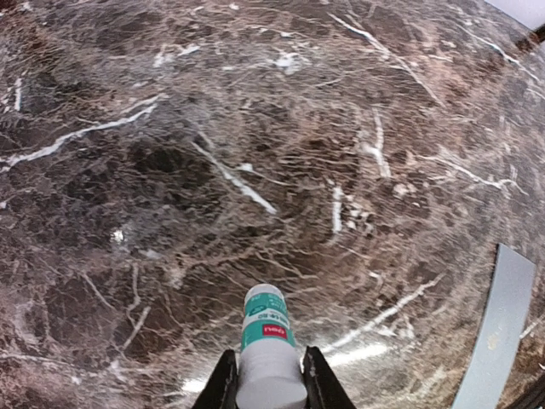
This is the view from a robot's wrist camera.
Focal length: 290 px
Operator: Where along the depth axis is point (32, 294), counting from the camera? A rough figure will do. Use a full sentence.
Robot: From the lens, point (32, 294) is about 7 inches away.
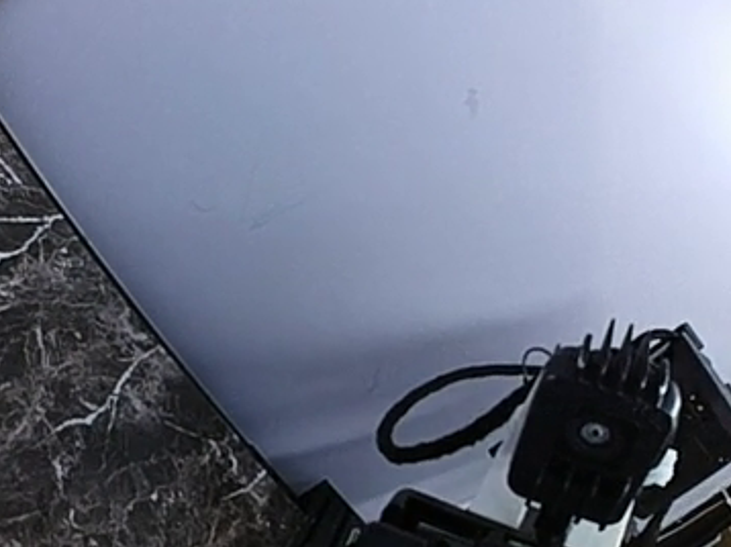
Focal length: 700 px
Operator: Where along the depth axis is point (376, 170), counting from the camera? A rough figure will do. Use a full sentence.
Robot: From the lens, point (376, 170) is about 27 inches away.
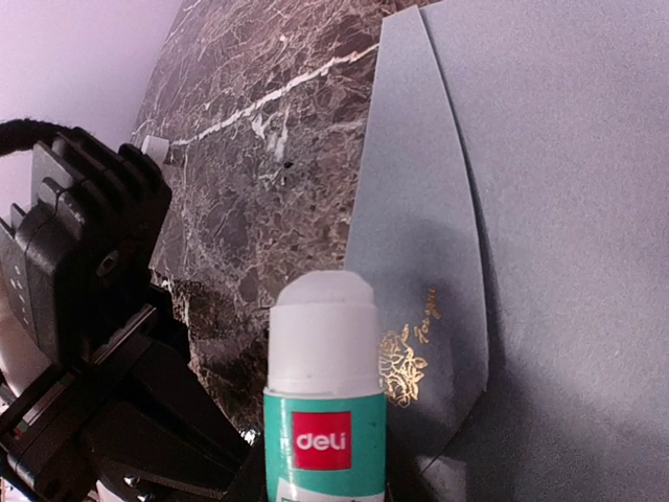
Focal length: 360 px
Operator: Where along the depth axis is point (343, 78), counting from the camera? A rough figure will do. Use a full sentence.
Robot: From the lens, point (343, 78) is about 5 inches away.
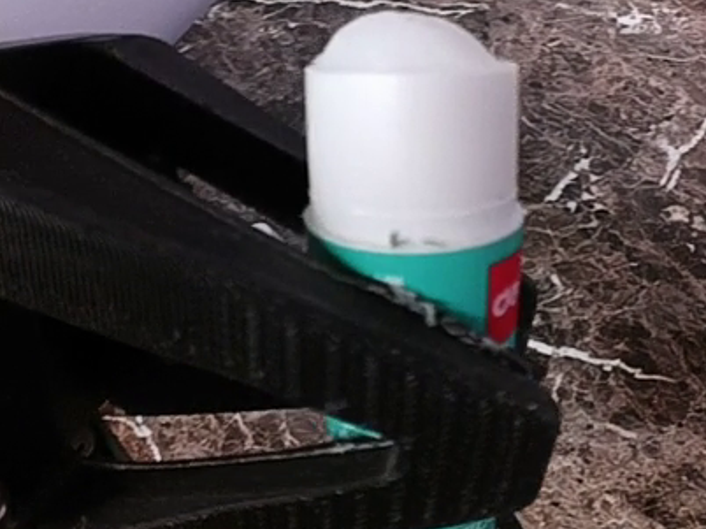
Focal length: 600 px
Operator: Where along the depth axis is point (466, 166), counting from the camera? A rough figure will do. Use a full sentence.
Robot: From the lens, point (466, 166) is about 2 inches away.
